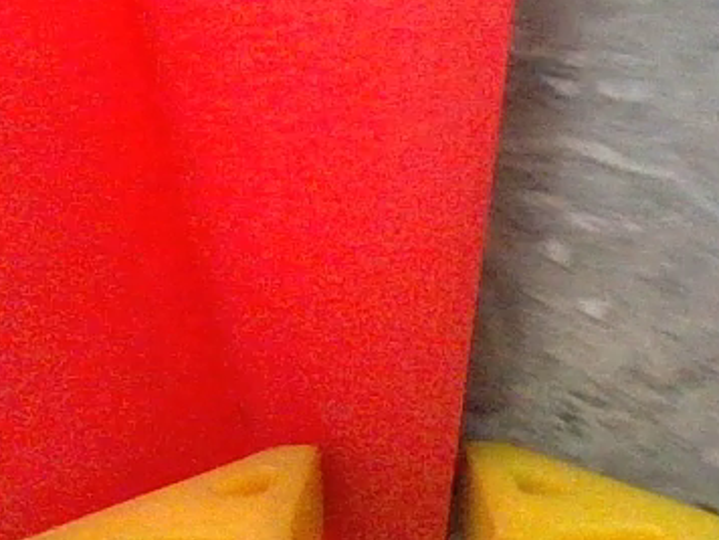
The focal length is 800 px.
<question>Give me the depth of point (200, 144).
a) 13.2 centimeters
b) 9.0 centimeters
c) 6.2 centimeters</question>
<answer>b)</answer>
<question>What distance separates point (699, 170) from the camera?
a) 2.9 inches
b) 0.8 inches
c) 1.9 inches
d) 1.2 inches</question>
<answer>a)</answer>
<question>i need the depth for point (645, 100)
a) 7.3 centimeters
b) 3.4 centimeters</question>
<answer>a)</answer>
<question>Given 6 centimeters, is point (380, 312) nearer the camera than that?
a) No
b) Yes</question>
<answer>a)</answer>
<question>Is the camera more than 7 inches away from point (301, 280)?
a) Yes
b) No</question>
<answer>b)</answer>
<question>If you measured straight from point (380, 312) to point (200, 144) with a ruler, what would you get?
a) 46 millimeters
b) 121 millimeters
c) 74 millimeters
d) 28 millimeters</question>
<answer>d)</answer>
